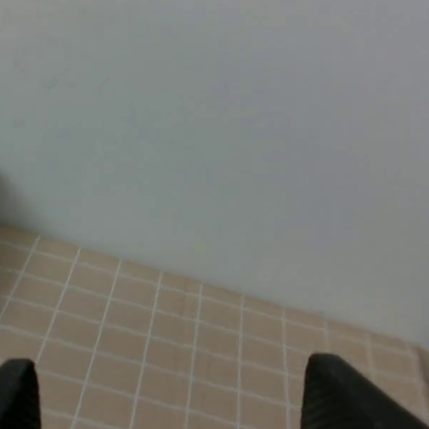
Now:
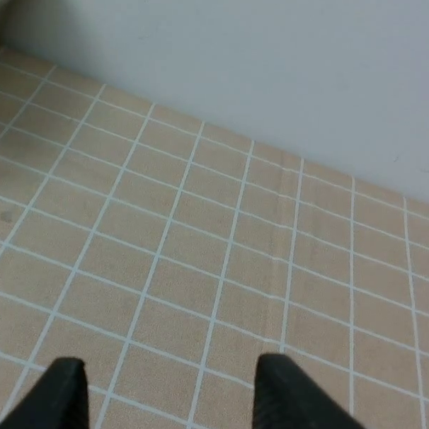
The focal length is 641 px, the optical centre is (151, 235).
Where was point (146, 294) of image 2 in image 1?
[77, 417]
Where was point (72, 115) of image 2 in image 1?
[14, 267]
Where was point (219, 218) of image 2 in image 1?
[134, 344]
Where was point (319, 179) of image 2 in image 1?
[215, 299]
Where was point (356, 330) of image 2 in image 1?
[241, 428]
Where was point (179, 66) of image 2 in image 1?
[97, 219]
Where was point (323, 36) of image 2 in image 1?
[203, 196]
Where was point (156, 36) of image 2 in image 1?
[77, 199]
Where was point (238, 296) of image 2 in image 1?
[149, 410]
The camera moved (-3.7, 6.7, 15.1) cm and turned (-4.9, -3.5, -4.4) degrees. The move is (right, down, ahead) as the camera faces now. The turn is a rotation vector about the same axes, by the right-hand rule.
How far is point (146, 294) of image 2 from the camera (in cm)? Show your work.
Match in image 1: (77, 417)
Lens distortion: small
Without the rotation = (77, 417) rotated by (4.9, 3.5, 4.4) degrees = (106, 354)
Parallax in y = 354 − 294 = 60 px
Pixels from centre = 354 − 235 = 119 px
Depth = (focal length × move down − pixels from centre × move ahead) ÷ parallax = (641 × 6.7 − 119 × 15.1) ÷ 60 = (4294.7 − 1796.9) ÷ 60 = 2497.8 ÷ 60 = 41.6 cm
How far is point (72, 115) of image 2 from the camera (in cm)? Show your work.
Match in image 1: (14, 267)
Lens distortion: small
Without the rotation = (14, 267) rotated by (4.9, 3.5, 4.4) degrees = (55, 203)
Parallax in y = 203 − 115 = 88 px
Pixels from centre = 203 − 235 = -32 px
Depth = (focal length × move down − pixels from centre × move ahead) ÷ parallax = (641 × 6.7 − (-32) × 15.1) ÷ 88 = (4294.7 − (-483.2)) ÷ 88 = 4777.9 ÷ 88 = 54.3 cm
